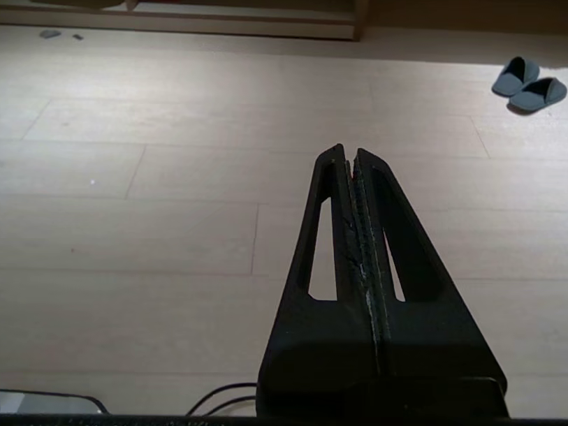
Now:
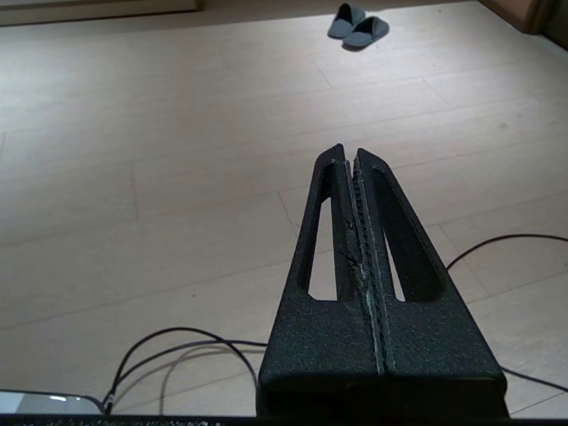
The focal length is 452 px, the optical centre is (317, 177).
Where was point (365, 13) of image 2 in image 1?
[540, 70]
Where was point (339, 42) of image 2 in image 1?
[504, 101]
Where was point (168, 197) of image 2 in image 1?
[286, 256]
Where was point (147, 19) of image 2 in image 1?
[302, 43]
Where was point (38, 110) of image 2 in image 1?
[180, 126]
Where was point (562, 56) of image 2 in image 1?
out of view
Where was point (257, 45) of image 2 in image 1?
[410, 89]
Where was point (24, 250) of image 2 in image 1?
[135, 283]
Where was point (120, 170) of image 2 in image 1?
[244, 211]
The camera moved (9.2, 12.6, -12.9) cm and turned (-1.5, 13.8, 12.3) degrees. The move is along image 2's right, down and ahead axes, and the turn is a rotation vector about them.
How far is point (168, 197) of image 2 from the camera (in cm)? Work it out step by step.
Match in image 1: (286, 256)
Lens distortion: small
Without the rotation = (286, 256) rotated by (1.5, -13.8, -12.3) degrees = (191, 264)
Parallax in y = 264 - 197 = 67 px
Pixels from centre = 264 - 177 = 87 px
Depth = (focal length · move down - pixels from centre · move ahead) / parallax = (452 · 12.6 - 87 · (-12.9)) / 67 = (5695.2 - (-1122.3)) / 67 = 6817.5 / 67 = 101.8 cm
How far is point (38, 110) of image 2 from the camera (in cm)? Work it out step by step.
Match in image 1: (180, 126)
Lens distortion: small
Without the rotation = (180, 126) rotated by (1.5, -13.8, -12.3) degrees = (39, 154)
Parallax in y = 154 - 110 = 44 px
Pixels from centre = 154 - 177 = -23 px
Depth = (focal length · move down - pixels from centre · move ahead) / parallax = (452 · 12.6 - (-23) · (-12.9)) / 44 = (5695.2 - 296.7) / 44 = 5398.5 / 44 = 122.7 cm
